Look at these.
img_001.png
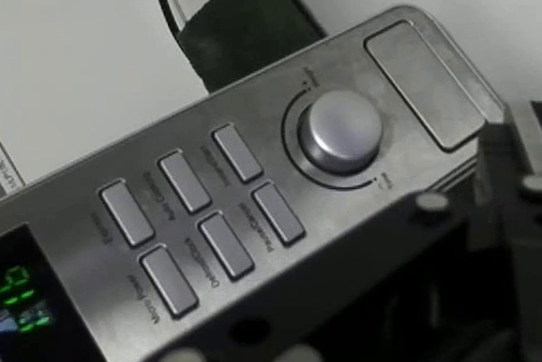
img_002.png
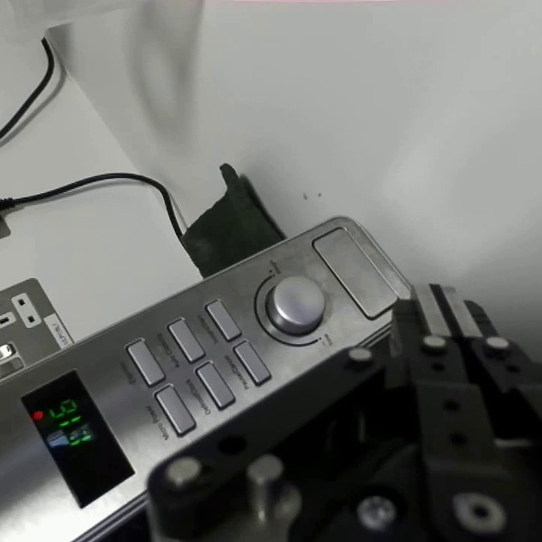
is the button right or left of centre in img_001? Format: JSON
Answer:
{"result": "left"}
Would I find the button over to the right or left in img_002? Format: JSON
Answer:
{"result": "left"}
